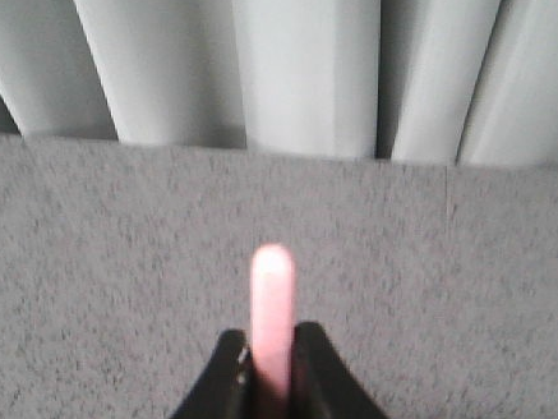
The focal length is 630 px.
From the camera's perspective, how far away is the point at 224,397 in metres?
0.086

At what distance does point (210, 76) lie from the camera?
0.442 m

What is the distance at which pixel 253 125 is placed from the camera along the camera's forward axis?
0.450 meters

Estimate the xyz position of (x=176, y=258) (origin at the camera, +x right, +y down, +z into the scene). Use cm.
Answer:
(-6.3, 3.0, 38.3)

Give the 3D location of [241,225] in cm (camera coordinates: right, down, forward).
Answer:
(-2.3, 1.0, 39.6)

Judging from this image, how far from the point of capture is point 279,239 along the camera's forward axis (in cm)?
38.7

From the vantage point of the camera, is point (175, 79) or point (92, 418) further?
point (175, 79)

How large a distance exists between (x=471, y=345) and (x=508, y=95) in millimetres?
144

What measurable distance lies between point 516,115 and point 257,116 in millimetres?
168

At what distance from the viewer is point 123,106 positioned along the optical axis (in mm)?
430

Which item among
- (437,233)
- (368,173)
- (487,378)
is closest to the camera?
(487,378)

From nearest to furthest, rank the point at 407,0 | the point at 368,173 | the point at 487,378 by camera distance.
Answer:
the point at 487,378 → the point at 407,0 → the point at 368,173

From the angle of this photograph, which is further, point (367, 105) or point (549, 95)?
point (367, 105)

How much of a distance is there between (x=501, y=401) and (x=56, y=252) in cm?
26.9

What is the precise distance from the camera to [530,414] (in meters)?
0.309

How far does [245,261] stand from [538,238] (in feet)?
0.565

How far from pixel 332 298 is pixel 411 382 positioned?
0.207ft

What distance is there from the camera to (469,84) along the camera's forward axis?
369mm

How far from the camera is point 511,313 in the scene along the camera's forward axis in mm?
344

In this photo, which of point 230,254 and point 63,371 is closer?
point 63,371

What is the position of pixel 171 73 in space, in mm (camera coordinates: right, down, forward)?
(-72, -91, 418)

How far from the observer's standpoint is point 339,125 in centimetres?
40.3

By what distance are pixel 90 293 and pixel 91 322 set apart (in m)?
0.020
